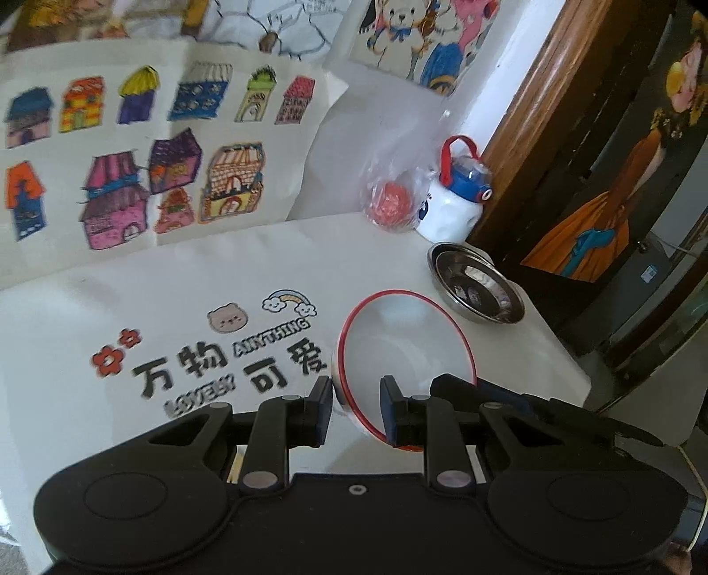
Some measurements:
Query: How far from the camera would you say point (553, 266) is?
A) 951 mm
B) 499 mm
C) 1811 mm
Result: A
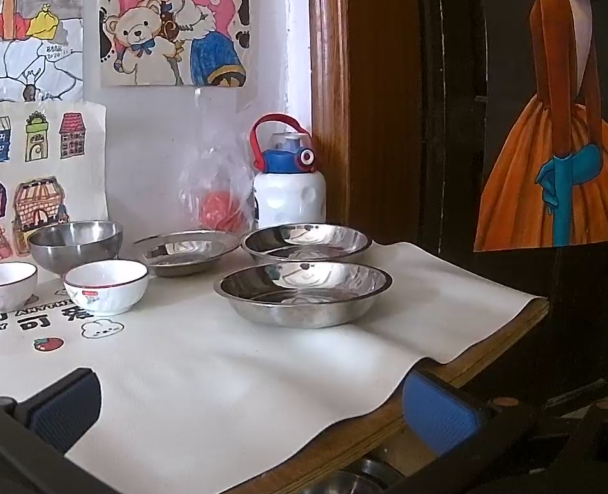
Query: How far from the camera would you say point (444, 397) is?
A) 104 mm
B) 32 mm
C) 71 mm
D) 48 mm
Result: A
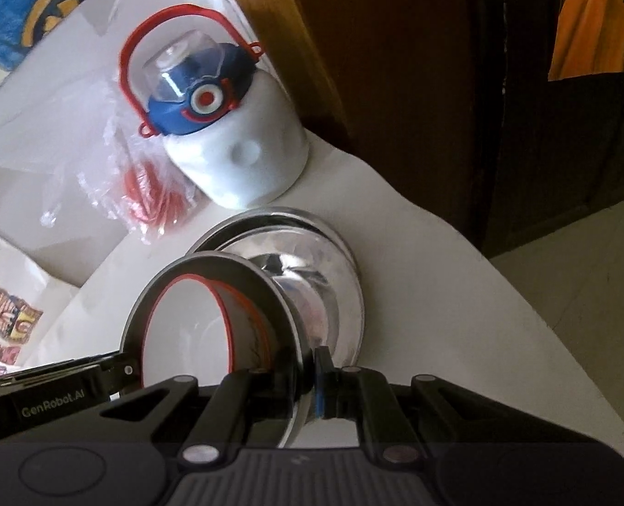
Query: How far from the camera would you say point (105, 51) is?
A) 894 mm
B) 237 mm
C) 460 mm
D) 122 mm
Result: B
